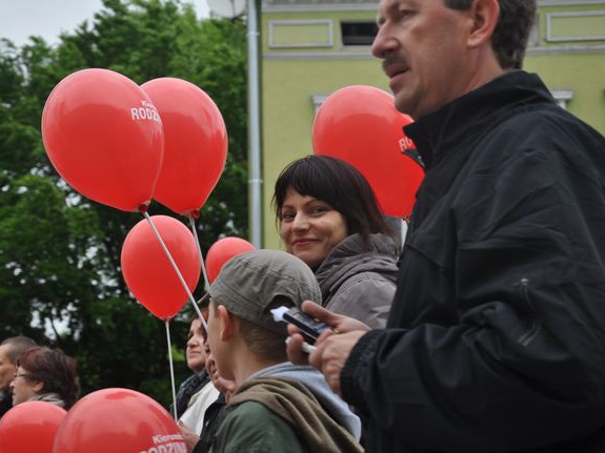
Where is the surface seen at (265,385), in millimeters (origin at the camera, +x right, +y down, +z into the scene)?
(-96, 415, 2784)

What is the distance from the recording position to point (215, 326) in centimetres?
299

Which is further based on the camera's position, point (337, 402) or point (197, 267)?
point (197, 267)

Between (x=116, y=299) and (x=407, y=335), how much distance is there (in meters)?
20.1

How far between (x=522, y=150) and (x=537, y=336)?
352 mm

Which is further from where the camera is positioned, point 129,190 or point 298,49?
point 298,49

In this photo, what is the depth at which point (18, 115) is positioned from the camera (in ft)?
75.6

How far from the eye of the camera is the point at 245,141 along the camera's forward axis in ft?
78.8

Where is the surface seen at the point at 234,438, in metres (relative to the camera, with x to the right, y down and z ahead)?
(-0.17, 0.52, 2.60)

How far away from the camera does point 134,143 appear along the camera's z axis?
14.5 feet

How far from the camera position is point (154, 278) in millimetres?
5651

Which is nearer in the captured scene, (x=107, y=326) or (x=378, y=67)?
(x=378, y=67)

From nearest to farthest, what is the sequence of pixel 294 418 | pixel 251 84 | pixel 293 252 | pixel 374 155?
pixel 294 418
pixel 293 252
pixel 374 155
pixel 251 84

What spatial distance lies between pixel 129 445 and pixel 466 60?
6.02ft

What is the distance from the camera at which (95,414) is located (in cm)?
344

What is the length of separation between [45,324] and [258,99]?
773 centimetres

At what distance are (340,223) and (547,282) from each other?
225 cm

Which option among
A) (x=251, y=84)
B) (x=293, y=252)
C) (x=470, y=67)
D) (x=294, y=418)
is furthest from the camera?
(x=251, y=84)

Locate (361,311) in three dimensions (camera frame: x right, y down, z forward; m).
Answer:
(0.19, 0.27, 3.36)

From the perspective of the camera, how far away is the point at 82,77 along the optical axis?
4520 millimetres

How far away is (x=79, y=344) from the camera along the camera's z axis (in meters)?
22.0

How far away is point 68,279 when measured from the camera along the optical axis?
21397mm

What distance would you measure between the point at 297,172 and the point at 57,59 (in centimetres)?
2144
